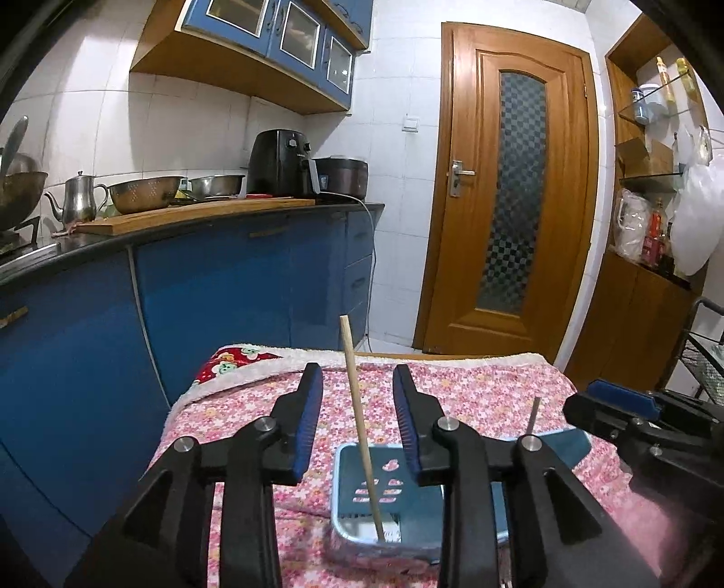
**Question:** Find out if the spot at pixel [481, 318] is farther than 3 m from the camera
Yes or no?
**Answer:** No

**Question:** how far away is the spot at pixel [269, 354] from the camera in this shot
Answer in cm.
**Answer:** Somewhere near 38.8 cm.

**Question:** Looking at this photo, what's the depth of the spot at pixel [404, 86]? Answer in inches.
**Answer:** Around 44.9 in.

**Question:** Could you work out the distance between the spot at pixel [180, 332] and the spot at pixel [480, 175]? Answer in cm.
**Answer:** Roughly 133.2 cm.

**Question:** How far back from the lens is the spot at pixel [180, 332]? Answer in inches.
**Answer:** Its depth is about 18.4 in.

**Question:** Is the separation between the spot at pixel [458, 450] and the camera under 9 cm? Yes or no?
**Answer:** Yes

